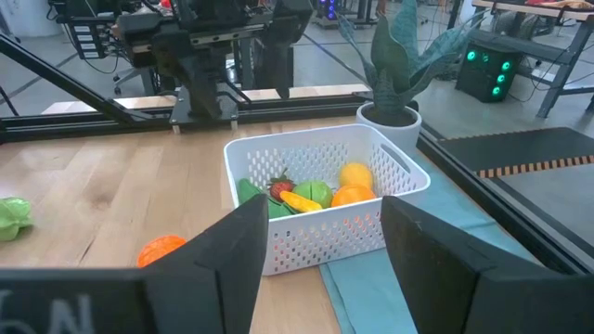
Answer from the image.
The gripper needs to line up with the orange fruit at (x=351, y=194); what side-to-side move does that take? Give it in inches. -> Right by 2.0in.
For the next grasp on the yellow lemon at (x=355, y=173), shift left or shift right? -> Right.
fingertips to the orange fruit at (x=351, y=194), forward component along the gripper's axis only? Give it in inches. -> 8.2in.
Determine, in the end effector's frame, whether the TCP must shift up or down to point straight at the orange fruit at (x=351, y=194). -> Down.
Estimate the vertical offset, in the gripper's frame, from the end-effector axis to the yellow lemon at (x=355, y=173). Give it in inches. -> Down by 3.6in.
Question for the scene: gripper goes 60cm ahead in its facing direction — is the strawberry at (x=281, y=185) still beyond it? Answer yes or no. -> No.
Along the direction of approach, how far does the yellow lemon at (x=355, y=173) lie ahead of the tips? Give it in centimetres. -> 26.3cm.
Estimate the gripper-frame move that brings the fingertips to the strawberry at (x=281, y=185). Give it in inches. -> Left by 1.1in, down by 4.0in, forward by 9.7in.
